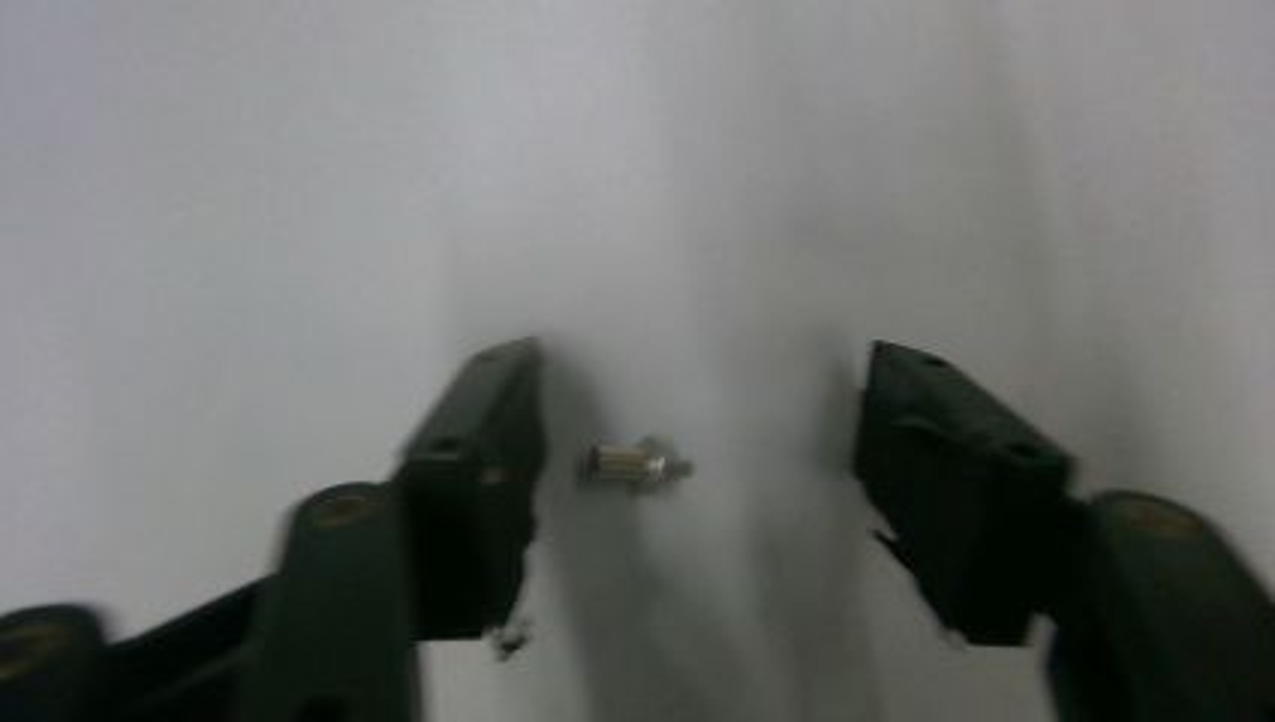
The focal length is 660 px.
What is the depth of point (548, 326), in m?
0.111
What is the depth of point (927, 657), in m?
0.110
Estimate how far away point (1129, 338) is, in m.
0.112
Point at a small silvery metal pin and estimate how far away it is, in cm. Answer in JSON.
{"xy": [645, 467], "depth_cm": 10.9}
